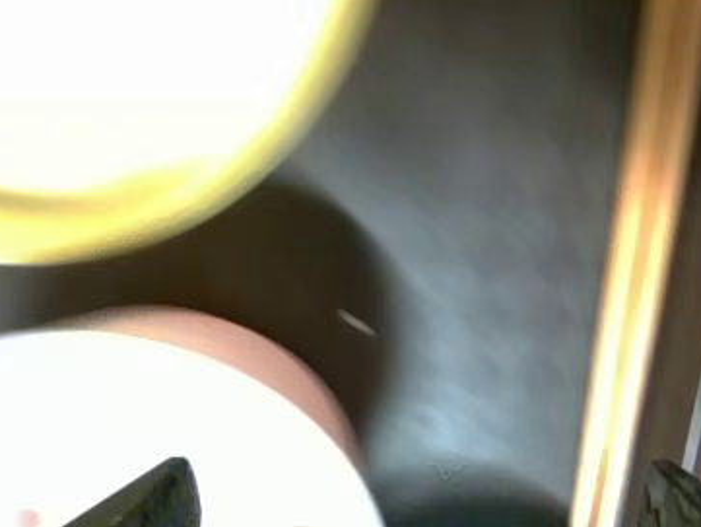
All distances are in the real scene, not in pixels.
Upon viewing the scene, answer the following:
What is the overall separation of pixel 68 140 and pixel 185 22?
0.150ft

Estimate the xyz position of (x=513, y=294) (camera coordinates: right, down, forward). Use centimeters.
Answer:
(4.7, 0.9, 17.7)

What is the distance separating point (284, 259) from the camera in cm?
18.2

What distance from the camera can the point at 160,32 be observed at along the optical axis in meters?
0.170

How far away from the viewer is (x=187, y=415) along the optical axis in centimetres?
18.5

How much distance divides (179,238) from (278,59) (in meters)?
0.057

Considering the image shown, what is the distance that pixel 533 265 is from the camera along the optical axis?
0.175 metres

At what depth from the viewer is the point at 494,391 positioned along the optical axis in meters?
0.185

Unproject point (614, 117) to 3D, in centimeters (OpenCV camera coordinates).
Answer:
(7.0, -3.9, 16.2)

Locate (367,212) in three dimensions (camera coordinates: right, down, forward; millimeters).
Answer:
(5, -14, 177)

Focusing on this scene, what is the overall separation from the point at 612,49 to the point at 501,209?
5.0 centimetres

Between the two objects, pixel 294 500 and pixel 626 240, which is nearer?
pixel 626 240

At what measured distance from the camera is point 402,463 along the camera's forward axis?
19.4cm

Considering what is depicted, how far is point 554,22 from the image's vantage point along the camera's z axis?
0.522 feet

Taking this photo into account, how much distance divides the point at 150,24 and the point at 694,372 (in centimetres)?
17.8

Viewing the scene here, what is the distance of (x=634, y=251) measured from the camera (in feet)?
0.552

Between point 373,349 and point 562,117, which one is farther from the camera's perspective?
point 373,349

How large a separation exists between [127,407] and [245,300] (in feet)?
0.148

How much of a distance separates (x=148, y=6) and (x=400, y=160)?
0.075 m

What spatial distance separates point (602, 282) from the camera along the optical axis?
0.173 m

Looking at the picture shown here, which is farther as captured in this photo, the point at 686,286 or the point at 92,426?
the point at 92,426
